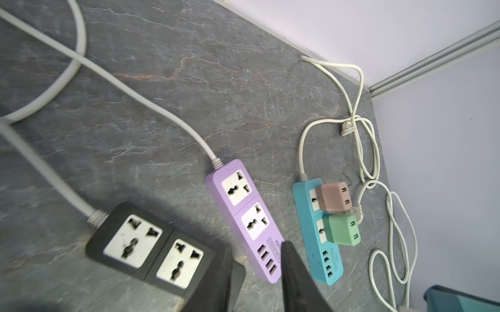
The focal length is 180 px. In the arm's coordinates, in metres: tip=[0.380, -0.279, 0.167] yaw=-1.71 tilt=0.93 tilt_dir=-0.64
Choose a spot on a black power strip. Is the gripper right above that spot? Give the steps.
Black power strip: pixel (151, 243)
Going straight down, the gripper lands at: (191, 234)
Error right in the picture: about -0.038 m
Error up in the picture: about -0.005 m
Picture right, in the arm's axes = (cos(yaw), sin(yaw)) = (cos(-1.71), sin(-1.71)) = (-0.139, -0.990)
Picture up, in the arm's axes = (-sin(yaw), cos(yaw)) = (0.990, -0.139)
Move = error right * picture right + error up * picture up = -0.038 * (-0.139, -0.990) + (-0.005) * (0.990, -0.139) = (0.000, 0.038) m
Target = tip + move = (0.380, -0.279) + (0.000, 0.038) = (0.380, -0.241) m
Distance to move = sqrt(0.000^2 + 0.038^2) = 0.038 m
Lined up (within 0.02 m)? 0.038 >= 0.02, so no
